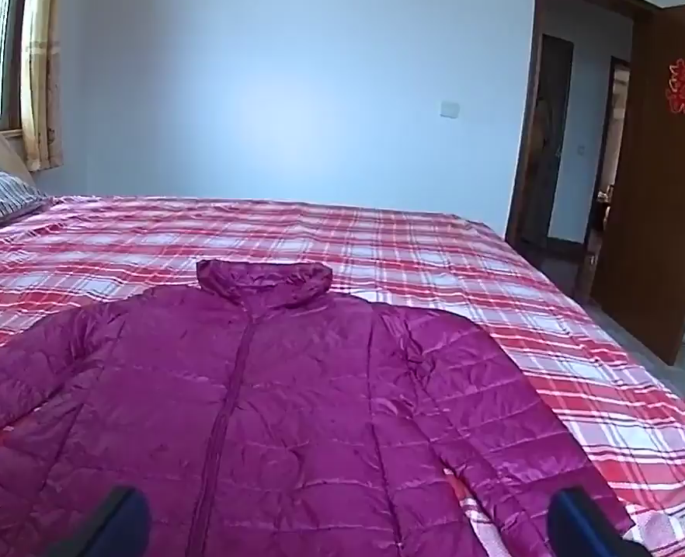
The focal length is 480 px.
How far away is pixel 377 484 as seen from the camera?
346mm

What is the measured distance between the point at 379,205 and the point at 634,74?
5.803ft

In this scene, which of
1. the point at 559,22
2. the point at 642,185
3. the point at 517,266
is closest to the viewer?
the point at 517,266

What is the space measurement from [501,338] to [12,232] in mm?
1311

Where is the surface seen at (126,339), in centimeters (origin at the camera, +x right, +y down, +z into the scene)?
(-24.8, 6.3, 50.5)

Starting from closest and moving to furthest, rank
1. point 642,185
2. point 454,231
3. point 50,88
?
point 454,231 → point 50,88 → point 642,185

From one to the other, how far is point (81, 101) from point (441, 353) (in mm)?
2611

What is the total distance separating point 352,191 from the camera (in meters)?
2.440

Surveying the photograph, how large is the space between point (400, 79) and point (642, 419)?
218.9 centimetres

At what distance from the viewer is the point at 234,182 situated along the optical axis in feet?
7.911

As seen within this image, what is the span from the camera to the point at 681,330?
1865 mm

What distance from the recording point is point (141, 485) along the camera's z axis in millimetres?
319

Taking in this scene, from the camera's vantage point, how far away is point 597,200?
11.217 ft

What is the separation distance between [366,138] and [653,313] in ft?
5.669

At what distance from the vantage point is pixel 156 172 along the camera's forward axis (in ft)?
7.839

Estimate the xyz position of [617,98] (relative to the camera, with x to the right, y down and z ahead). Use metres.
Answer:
(2.096, -1.494, 3.088)

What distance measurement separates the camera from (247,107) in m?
2.327

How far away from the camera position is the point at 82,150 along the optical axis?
230.8 cm

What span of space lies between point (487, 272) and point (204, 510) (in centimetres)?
84.0

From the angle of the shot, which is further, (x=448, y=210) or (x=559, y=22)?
(x=559, y=22)

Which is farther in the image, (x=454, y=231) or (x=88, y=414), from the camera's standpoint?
(x=454, y=231)

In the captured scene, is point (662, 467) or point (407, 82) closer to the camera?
point (662, 467)

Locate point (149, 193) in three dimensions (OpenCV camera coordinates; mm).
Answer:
(-1035, -487, 2415)
